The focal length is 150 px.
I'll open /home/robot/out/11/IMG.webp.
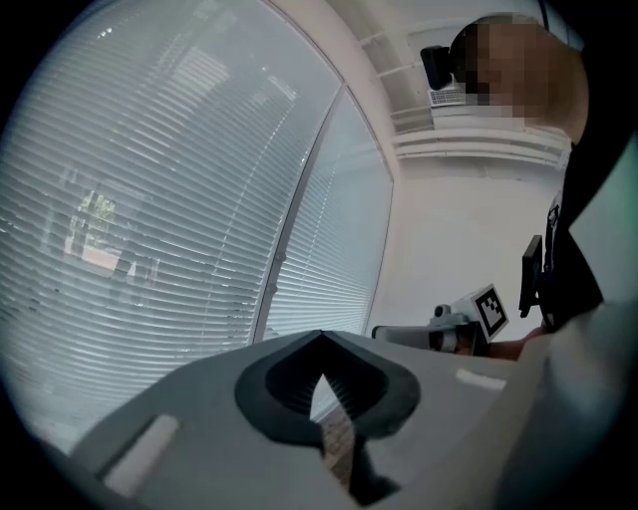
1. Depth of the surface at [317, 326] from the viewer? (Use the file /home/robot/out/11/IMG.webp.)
The depth is 732 mm.
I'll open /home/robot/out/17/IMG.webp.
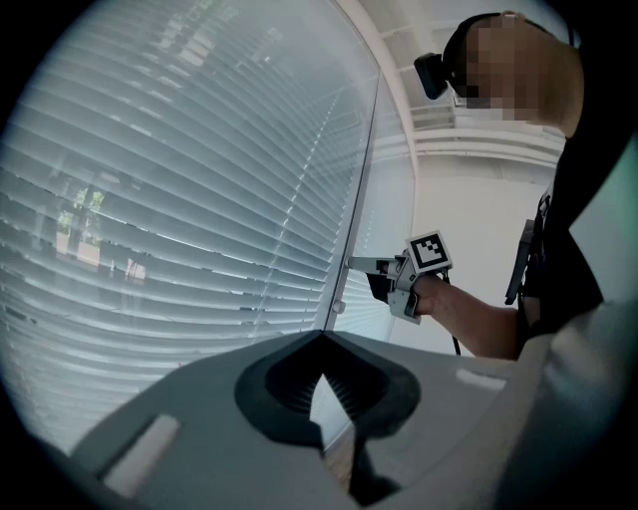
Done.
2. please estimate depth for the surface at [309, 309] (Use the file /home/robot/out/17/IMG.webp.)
I'd say 327 mm.
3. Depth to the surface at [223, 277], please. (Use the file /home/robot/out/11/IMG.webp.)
Approximately 377 mm.
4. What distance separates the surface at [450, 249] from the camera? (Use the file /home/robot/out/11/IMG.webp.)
I'd say 1286 mm.
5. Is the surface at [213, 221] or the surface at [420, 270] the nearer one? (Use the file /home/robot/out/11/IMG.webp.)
That would be the surface at [213, 221].
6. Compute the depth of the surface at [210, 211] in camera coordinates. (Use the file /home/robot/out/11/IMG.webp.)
About 332 mm.
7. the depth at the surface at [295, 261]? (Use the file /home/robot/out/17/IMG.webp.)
Depth: 283 mm.
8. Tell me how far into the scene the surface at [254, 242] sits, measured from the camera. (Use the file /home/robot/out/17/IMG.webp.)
About 216 mm from the camera.
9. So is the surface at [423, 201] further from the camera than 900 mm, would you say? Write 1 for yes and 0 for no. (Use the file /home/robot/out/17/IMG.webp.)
1
